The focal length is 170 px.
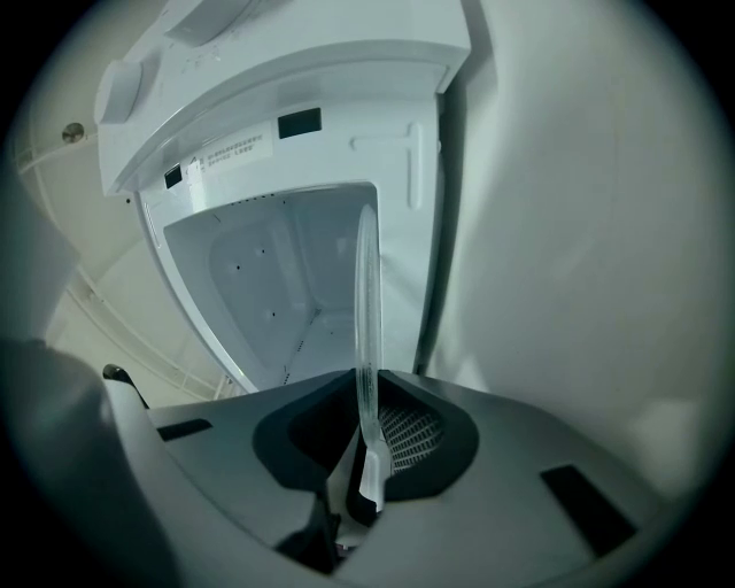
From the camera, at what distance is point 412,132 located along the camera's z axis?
6.1 cm

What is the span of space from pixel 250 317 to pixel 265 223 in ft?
0.498

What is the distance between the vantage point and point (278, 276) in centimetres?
30.8

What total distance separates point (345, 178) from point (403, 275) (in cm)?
6.0

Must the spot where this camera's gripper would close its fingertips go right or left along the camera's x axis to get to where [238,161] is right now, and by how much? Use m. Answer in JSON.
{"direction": "left", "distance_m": 0.065}

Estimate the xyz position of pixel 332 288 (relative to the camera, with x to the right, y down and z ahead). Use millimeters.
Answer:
(-94, -2, 422)

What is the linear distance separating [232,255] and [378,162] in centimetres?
21.2

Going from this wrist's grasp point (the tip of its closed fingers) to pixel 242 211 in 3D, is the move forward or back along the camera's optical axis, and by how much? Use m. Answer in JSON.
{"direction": "forward", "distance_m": 0.076}

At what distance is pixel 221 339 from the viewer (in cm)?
15.0

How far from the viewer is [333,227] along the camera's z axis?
0.339 m

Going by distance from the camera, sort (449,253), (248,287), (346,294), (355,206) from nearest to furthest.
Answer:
(449,253), (248,287), (355,206), (346,294)

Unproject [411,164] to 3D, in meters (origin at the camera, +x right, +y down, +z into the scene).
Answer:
(0.019, -0.058, 0.069)

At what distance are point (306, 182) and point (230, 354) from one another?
0.666 ft

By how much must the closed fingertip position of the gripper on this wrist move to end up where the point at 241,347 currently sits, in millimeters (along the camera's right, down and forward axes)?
(-156, 20, 77)

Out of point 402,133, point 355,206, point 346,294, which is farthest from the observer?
point 346,294

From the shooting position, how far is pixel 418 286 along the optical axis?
0.102 meters

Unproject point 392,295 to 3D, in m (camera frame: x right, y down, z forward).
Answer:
(0.014, 0.004, 0.108)

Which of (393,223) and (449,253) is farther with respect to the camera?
(449,253)

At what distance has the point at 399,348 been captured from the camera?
0.134 meters

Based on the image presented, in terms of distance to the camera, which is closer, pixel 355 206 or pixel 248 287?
pixel 248 287

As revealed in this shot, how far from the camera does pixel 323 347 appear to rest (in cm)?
35.5

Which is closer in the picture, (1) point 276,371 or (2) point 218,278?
(2) point 218,278

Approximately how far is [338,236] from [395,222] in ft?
0.947

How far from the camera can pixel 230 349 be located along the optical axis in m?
0.162

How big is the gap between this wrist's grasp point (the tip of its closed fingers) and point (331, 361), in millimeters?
246

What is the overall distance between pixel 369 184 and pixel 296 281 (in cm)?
33.0

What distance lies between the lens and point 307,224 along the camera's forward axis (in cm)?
33.2
